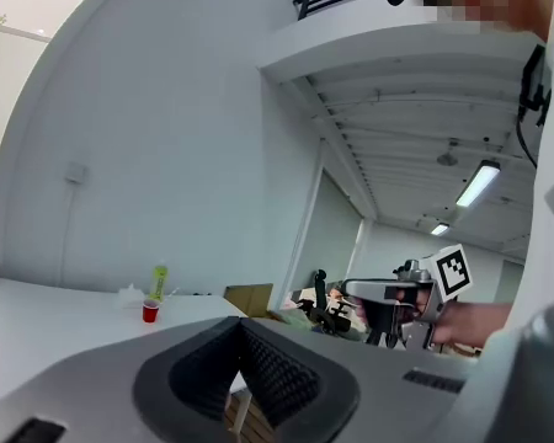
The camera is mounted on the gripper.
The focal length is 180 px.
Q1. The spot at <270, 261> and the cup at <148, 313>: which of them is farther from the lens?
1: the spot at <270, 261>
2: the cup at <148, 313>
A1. 1

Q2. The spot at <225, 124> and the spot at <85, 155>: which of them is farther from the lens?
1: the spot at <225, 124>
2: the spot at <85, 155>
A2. 1

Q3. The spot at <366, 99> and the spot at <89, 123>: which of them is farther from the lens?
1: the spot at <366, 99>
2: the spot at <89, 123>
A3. 1

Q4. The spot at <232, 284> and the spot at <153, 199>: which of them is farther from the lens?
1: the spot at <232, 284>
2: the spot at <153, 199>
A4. 1

